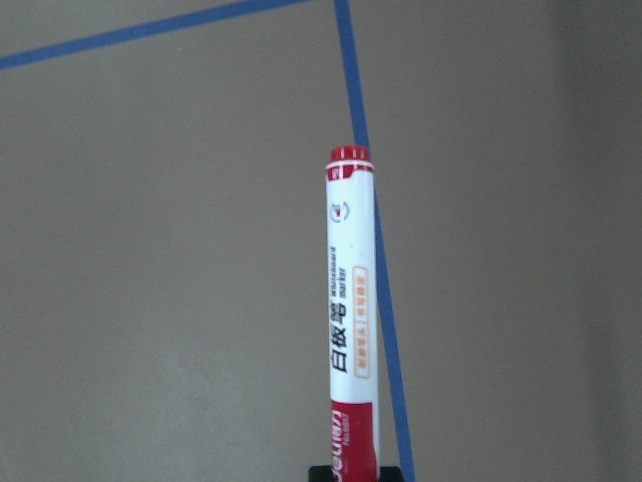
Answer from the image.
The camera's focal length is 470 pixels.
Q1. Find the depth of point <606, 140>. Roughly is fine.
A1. 31 cm

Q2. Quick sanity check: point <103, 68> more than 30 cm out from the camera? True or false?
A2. true

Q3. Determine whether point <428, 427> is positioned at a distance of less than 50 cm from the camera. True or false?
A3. true

